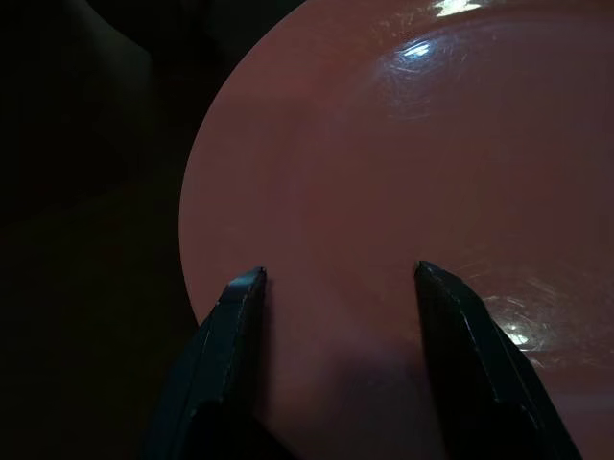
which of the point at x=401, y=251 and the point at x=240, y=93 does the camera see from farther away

point at x=240, y=93

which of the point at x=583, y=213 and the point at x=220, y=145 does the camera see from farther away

point at x=220, y=145

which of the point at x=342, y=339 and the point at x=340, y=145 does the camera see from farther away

point at x=340, y=145

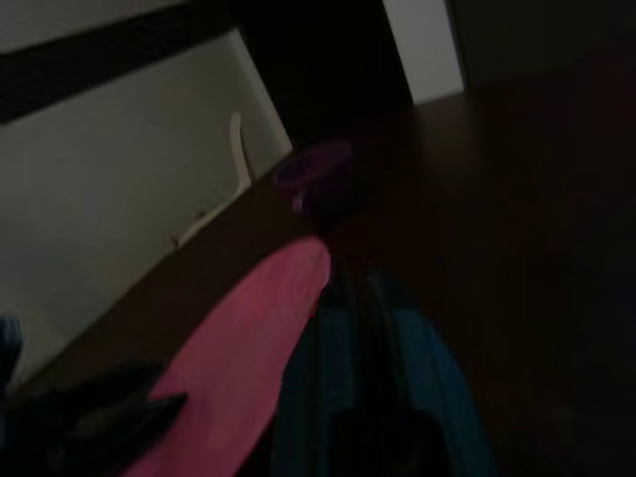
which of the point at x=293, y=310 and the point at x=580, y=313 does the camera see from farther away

point at x=293, y=310

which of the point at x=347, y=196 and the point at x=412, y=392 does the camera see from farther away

point at x=347, y=196

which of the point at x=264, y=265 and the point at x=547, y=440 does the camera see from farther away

point at x=264, y=265

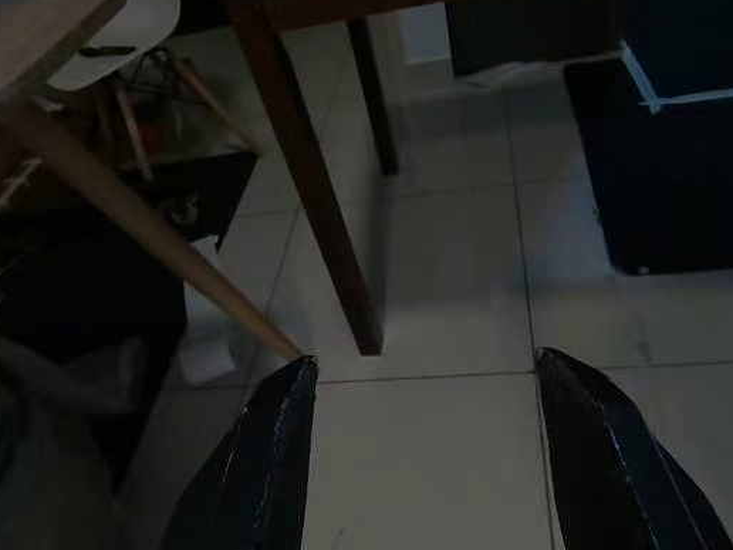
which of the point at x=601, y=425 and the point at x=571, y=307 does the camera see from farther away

point at x=571, y=307

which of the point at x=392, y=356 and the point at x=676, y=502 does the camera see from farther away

point at x=392, y=356

